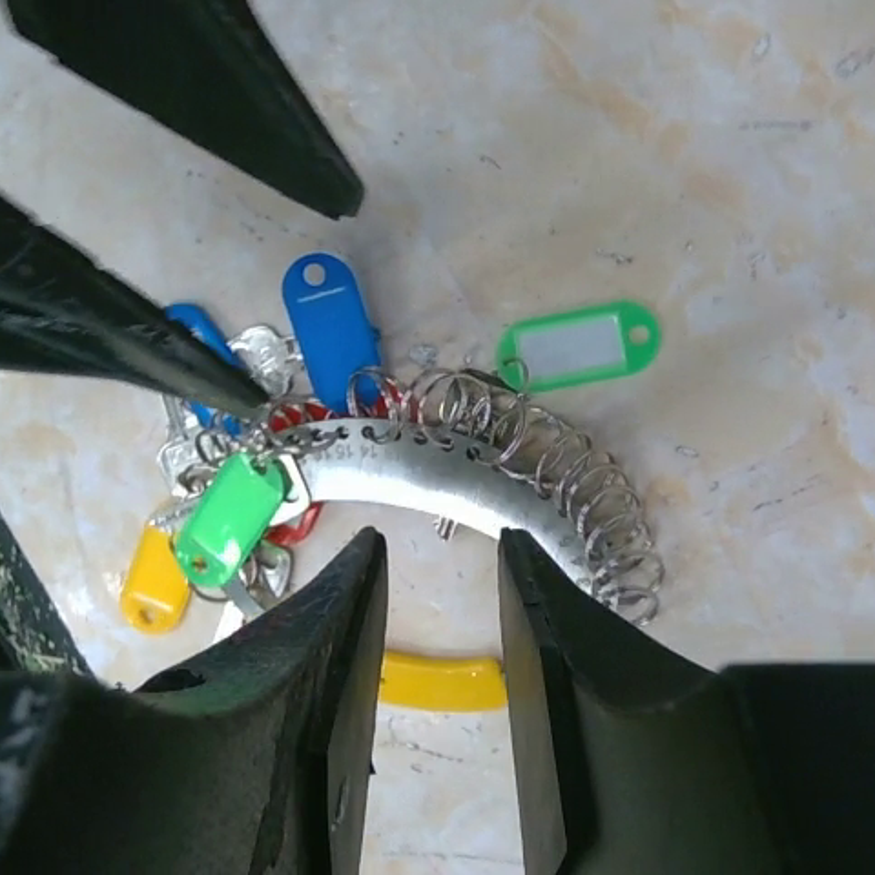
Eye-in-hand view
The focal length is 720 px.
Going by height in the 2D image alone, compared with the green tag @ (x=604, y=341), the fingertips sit lower.
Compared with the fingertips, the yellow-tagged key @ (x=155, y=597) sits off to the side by 4.0 inches to the left.
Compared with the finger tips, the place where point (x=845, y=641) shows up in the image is lower.
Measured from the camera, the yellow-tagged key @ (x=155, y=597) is 9.6 inches away.
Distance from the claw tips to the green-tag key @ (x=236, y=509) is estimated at 3.7 inches.
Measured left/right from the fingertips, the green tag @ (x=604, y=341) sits 1.8 inches to the right.
